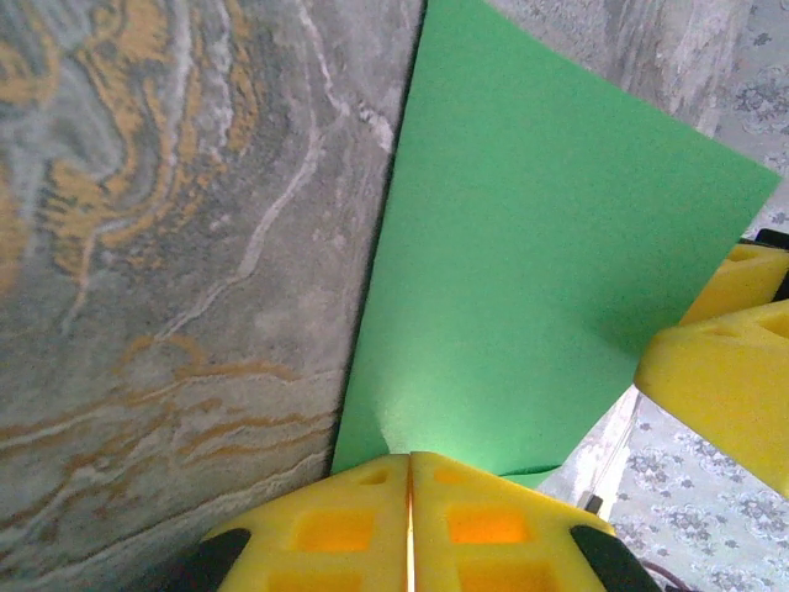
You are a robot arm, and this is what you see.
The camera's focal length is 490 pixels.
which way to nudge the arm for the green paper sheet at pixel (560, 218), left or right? The green paper sheet? right.
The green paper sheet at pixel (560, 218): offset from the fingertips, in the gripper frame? Move 1.2 inches to the right, 1.7 inches up and 1.0 inches forward.
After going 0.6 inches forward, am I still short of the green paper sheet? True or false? true
